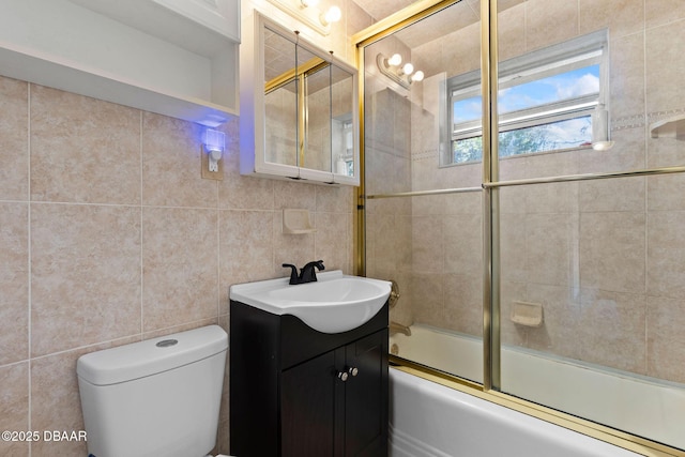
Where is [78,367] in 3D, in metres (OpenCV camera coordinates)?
(-0.73, 0.38, 0.85)

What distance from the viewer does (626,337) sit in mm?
1464

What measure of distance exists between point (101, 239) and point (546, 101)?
6.48 feet

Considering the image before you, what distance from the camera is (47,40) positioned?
830mm

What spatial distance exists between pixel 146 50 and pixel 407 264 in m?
1.61

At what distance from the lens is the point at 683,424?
129cm

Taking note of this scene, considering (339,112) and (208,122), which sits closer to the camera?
(208,122)

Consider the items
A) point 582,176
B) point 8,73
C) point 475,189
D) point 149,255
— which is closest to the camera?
point 8,73

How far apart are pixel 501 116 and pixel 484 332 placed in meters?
1.04

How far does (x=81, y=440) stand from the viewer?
0.90 meters

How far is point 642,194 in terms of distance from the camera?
4.57ft

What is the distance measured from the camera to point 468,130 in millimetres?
1640

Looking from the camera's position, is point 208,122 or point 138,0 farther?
point 208,122

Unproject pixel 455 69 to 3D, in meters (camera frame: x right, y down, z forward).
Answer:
(0.61, -0.87, 1.68)

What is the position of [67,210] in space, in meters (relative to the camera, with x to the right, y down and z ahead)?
(-0.78, -0.05, 0.87)

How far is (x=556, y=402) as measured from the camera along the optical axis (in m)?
1.35

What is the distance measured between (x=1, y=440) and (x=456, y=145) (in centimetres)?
202

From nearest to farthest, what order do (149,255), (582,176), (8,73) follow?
(8,73), (149,255), (582,176)

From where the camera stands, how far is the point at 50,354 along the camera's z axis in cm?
84

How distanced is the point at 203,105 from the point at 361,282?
997mm

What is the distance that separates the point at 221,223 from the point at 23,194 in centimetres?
54

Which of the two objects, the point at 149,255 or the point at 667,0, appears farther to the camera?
the point at 667,0

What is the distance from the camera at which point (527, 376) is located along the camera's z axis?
1462 mm
